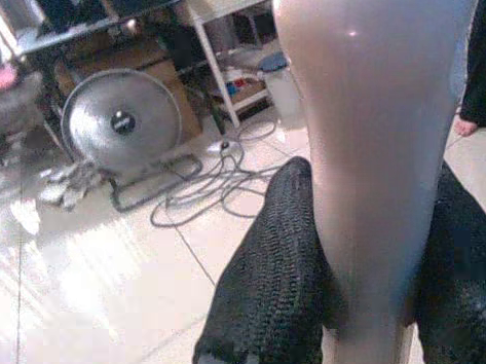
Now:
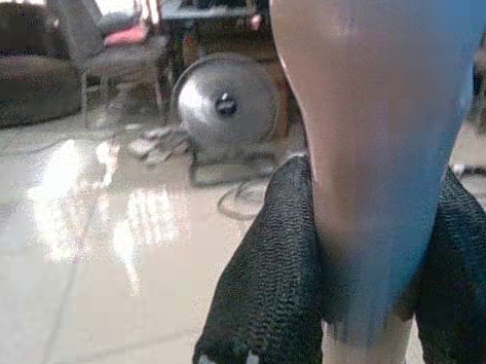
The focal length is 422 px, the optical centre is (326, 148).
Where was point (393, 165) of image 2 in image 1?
moved
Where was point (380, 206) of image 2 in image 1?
moved
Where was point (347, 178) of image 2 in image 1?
moved
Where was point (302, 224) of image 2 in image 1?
on the gripper
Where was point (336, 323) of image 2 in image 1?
on the gripper
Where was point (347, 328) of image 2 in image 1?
on the gripper
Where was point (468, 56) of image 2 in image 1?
moved
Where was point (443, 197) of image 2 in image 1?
on the gripper
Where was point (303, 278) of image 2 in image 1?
on the gripper
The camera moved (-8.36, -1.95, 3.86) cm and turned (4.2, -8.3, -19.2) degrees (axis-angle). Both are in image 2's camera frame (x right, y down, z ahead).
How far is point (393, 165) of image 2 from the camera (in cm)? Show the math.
In image 1: it moved, so can't triangulate
Depth: about 5.8 cm
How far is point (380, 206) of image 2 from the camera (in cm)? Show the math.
In image 1: it moved, so can't triangulate
Depth: about 6.2 cm
